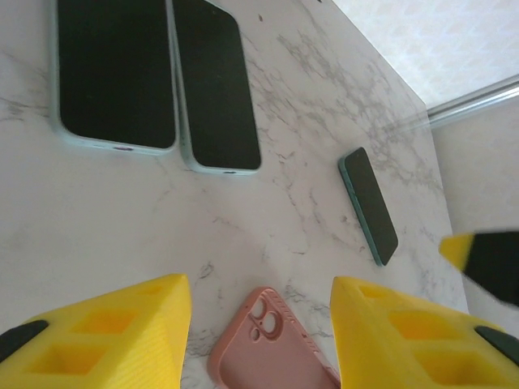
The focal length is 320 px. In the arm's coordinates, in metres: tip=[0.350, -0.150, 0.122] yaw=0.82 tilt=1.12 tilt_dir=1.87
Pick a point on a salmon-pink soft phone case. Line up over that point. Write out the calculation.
Salmon-pink soft phone case: pixel (265, 350)
Going straight down, the gripper lands at: (112, 302)
Gap right in the image ≈ 0.116 m
Gap up in the image ≈ -0.028 m
Image right, in the arm's axes = (cos(yaw), sin(yaw)) = (cos(0.82), sin(0.82)) = (0.682, 0.731)
Image up, in the arm's axes = (-sin(yaw), cos(yaw)) = (-0.731, 0.682)
Move = gap right · image right + gap up · image up = 0.116 · (0.682, 0.731) + (-0.028) · (-0.731, 0.682) = (0.100, 0.066) m
New position = tip + move = (0.350, -0.150) + (0.100, 0.066) = (0.450, -0.084) m
Distance to move = √(0.100² + 0.066²) = 0.120 m
Lined up before the move (within 0.02 m)? 0.120 ≥ 0.02, so no
